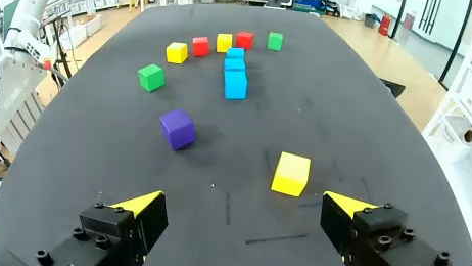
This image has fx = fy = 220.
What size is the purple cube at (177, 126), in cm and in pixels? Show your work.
Real size ≈ 4.2 cm
Opposite edges: (170, 111), (186, 144)
Apparent size = √((186 − 170)² + (144 − 111)²) = 37 px
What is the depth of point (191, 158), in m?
0.232
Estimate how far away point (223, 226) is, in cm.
17.9
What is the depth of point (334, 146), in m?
0.266
